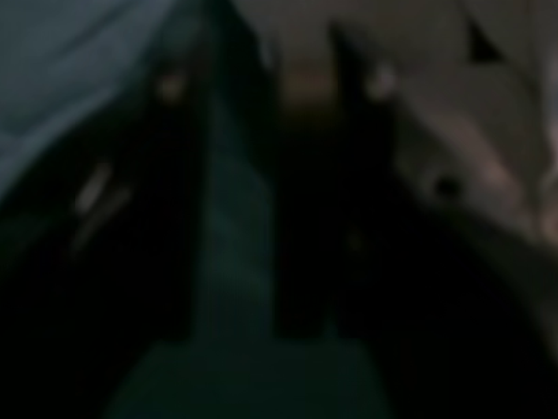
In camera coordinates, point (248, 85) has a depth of 8.7 in.
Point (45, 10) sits 7.8 in from the camera.
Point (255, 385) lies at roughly 8.2 in from the camera.
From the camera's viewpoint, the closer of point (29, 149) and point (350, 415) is point (29, 149).
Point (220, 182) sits 8.4 in from the camera.
